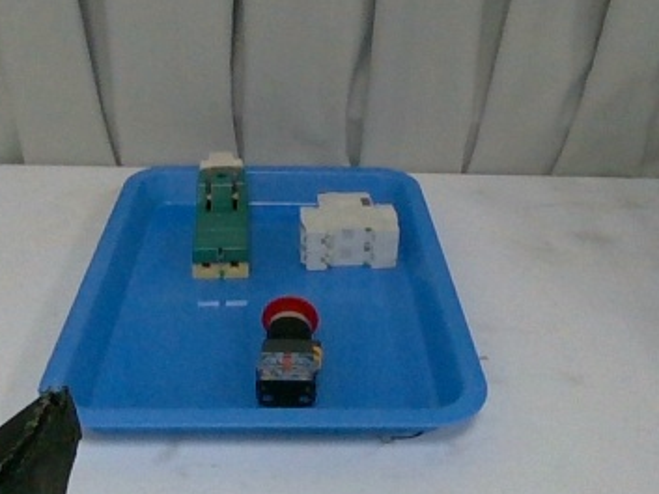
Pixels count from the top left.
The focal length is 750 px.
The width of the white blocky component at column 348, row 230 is 7.7 centimeters.
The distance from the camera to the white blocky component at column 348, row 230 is 59.1 centimeters.
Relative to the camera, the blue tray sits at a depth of 51.1 centimeters.
